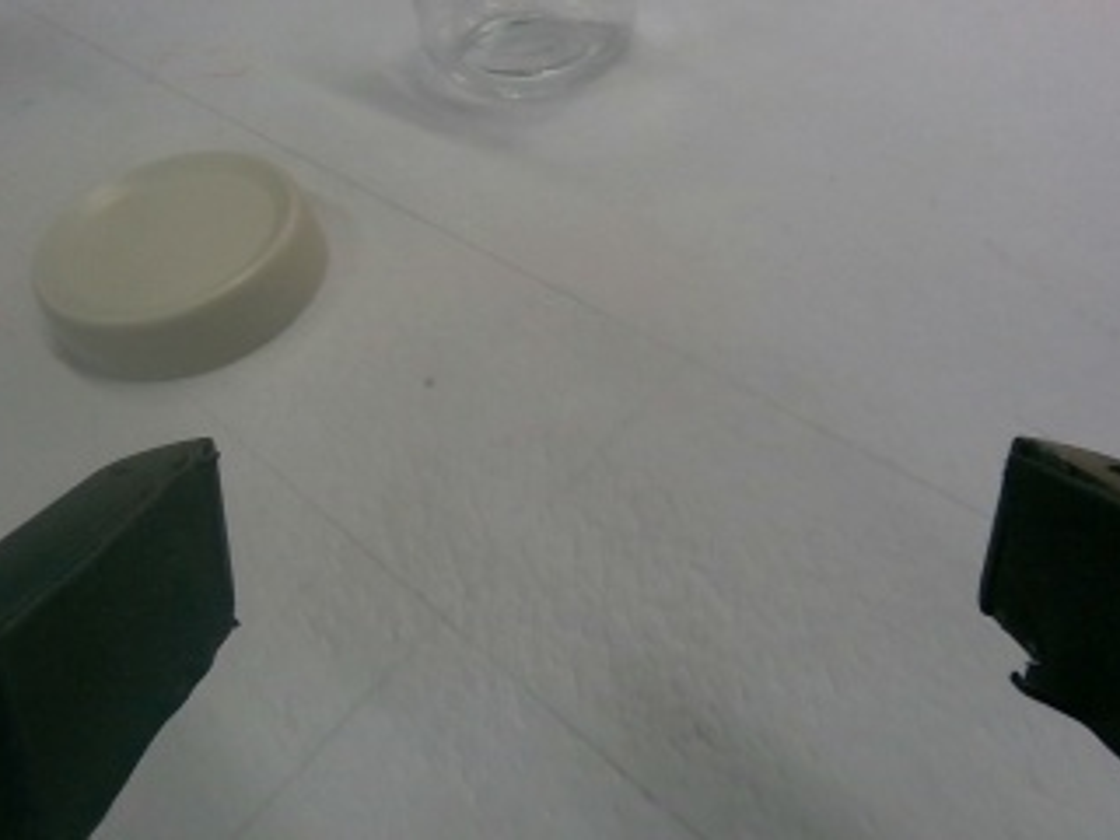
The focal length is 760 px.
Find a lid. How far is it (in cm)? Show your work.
Pixel: (180, 260)
Edges: (44, 312), (317, 221)
Apparent size = sqrt((317 - 44)**2 + (312 - 221)**2) = 288 px
Physical size ~ 7.9 cm
Depth = focal length * physical size / apparent size = 760 * 7.9 / 288 = 20.8 cm
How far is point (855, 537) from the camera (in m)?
0.166
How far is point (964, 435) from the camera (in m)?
0.179
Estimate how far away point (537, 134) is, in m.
0.272
